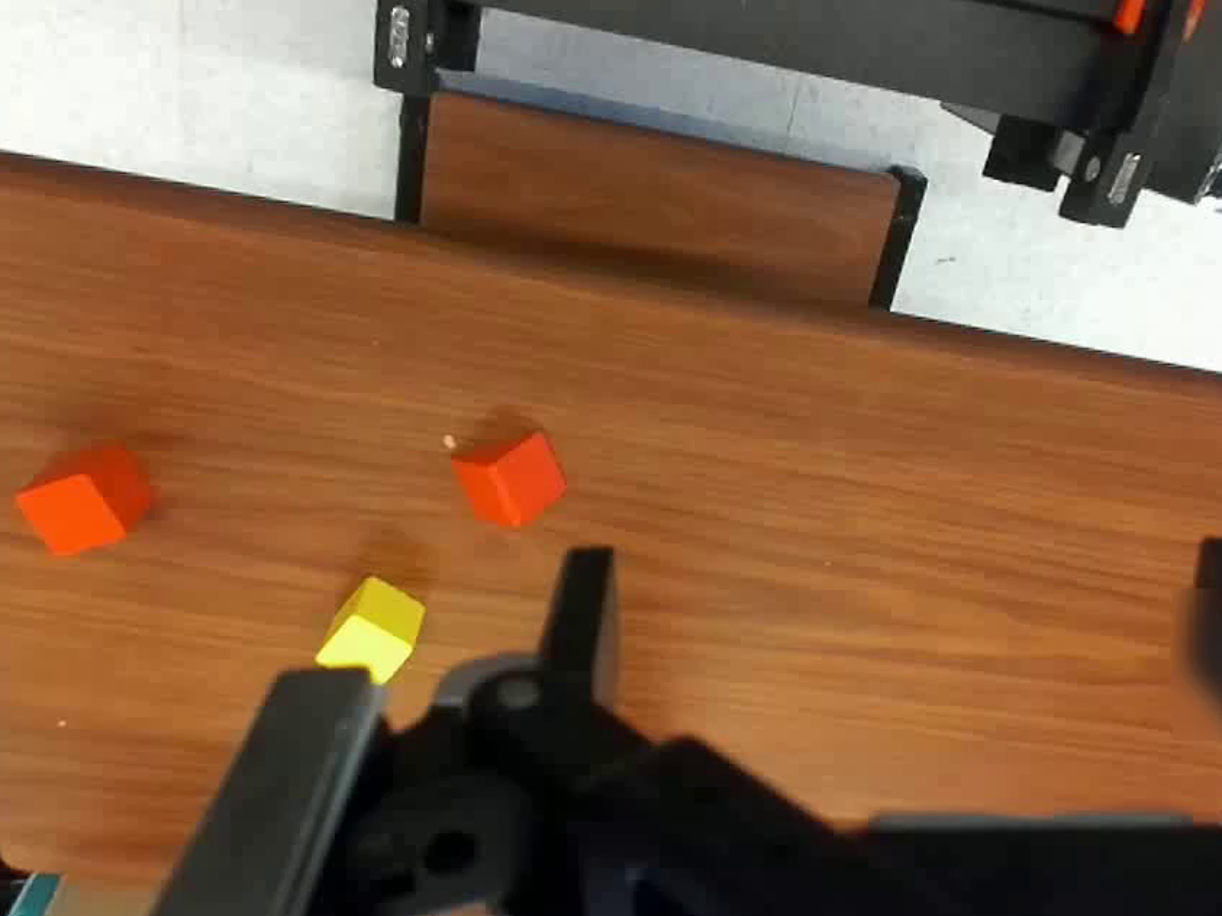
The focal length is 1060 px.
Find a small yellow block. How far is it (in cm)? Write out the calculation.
Position in the image: (377, 619)
Opposite edges: (337, 615), (409, 651)
Size in the image = √((409 − 337)² + (651 − 615)²) = 80 px
Actual size ≈ 3.1 cm
Distance from the camera = focal length × actual size ÷ size in the image = 1060 × 3.1 ÷ 80 = 41.1 cm
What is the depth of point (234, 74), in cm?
102.0
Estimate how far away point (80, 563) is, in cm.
43.8
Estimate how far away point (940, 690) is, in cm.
49.2
